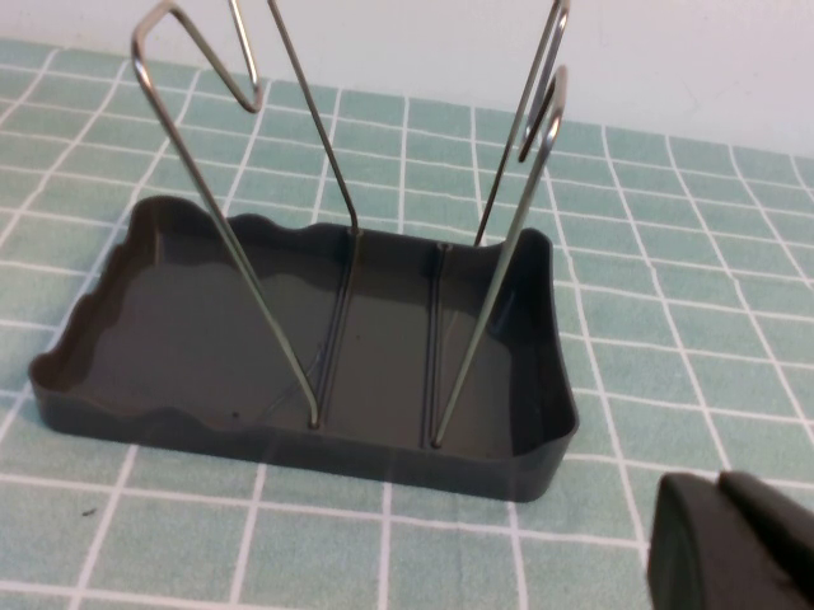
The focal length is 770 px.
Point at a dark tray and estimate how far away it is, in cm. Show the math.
Location: (168, 359)
Endpoints: (81, 299), (564, 371)
Size in the image = sqrt((564 - 81)^2 + (371 - 299)^2) = 488 px
Real size ≈ 27.1 cm
Distance from the camera = focal length * real size / size in the image = 770 * 27.1 / 488 = 42.8 cm
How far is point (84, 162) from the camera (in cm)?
54.8
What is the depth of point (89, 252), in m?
0.482
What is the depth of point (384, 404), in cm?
42.2
